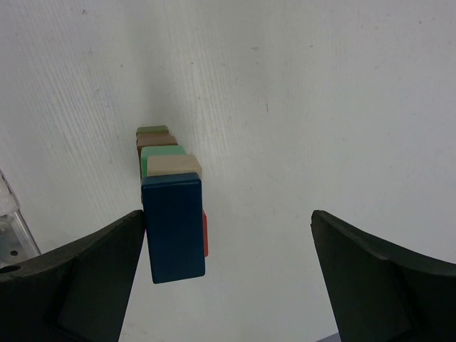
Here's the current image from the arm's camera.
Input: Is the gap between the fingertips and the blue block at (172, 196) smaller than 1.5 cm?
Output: no
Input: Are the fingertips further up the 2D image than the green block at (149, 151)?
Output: no
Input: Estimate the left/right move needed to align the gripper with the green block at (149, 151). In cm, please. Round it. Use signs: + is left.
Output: +6
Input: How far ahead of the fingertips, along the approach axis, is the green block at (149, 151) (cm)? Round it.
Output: 5
